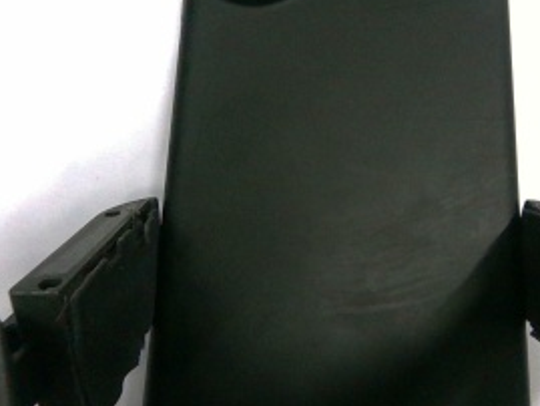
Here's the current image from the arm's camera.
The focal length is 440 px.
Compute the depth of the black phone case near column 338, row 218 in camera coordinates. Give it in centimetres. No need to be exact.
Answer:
It's roughly 9 centimetres from the lens.
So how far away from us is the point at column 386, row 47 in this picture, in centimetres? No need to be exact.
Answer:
The point at column 386, row 47 sits about 9 centimetres away.
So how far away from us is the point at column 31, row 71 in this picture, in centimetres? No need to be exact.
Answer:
Roughly 11 centimetres.
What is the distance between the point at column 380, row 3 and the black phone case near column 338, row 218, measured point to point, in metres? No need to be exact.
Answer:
0.05 metres
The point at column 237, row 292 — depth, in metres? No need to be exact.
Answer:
Roughly 0.09 metres.
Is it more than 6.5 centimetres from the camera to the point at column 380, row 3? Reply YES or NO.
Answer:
YES
